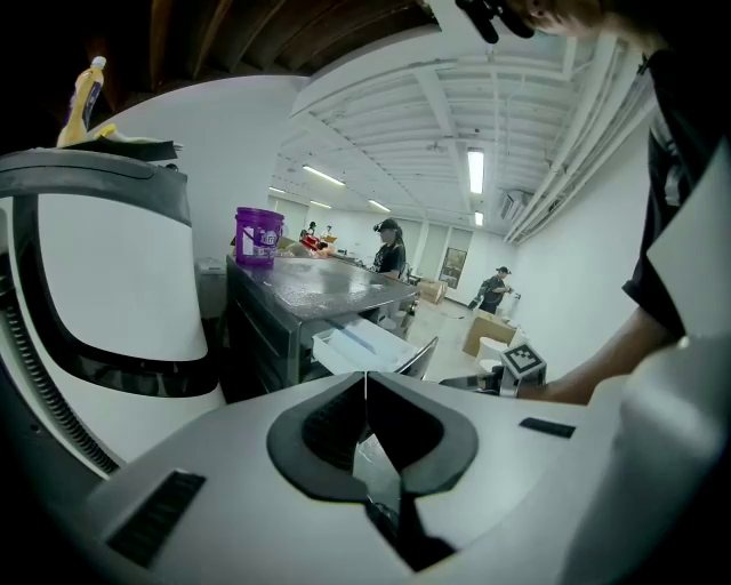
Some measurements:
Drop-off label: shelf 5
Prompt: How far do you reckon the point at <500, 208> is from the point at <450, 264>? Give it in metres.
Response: about 2.03 metres

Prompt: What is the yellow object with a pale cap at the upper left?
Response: It is a yellow bottle.

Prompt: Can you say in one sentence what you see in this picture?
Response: I see a white-walled workspace with fluorescent ceiling lights, a dark shiny-topped unit with a bucket on it, a few people in the background, and gripper jaws in the foreground.

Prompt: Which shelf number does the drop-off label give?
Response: Shelf 5.

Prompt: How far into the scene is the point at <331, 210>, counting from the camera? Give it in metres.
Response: about 5.23 metres

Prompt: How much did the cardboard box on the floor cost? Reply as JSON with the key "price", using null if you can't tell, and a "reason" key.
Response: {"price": null, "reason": "The photo doesn't show what the box cost, so I can't tell."}

